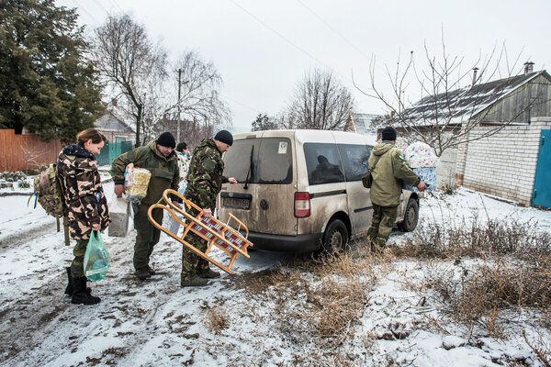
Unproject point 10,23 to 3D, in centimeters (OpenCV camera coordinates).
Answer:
(-1282, -775, 1512)

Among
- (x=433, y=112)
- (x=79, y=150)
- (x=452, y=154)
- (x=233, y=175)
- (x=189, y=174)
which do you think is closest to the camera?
(x=79, y=150)

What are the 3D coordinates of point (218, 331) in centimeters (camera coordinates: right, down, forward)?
(-50, 128, 271)

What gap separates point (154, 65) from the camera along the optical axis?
23.9 metres

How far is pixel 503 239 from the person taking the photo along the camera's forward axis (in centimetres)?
416

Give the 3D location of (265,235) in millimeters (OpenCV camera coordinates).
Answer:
(-127, 683, 4113)

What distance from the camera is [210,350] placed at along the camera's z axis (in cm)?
248

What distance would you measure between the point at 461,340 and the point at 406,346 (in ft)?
1.24

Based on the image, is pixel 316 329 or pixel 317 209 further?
pixel 317 209

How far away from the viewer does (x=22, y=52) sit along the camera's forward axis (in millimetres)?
15133

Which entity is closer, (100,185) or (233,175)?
(100,185)

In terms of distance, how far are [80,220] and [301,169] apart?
2.49 meters

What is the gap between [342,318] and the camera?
268cm

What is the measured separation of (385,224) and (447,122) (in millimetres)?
3506

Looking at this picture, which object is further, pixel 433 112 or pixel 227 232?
pixel 433 112

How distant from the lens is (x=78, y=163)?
305 cm

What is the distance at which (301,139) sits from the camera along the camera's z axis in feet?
13.5

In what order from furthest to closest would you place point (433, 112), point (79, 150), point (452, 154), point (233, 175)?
1. point (452, 154)
2. point (433, 112)
3. point (233, 175)
4. point (79, 150)

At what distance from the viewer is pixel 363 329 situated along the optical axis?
8.46 ft

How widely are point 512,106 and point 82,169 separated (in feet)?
78.7

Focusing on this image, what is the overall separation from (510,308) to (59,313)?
4105 millimetres

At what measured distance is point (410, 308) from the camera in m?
2.73

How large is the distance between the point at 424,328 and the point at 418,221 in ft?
15.9
